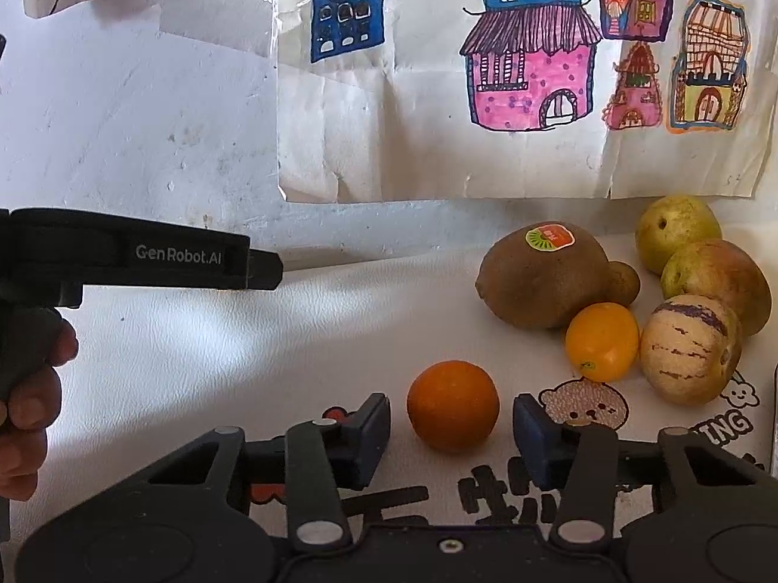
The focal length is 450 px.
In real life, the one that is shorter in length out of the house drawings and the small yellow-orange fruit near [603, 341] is the small yellow-orange fruit.
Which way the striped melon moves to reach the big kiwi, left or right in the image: left.
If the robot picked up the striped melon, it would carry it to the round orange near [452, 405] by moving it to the left in the frame.
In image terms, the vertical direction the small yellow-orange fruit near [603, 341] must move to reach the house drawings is up.
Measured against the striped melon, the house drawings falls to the left in the image.
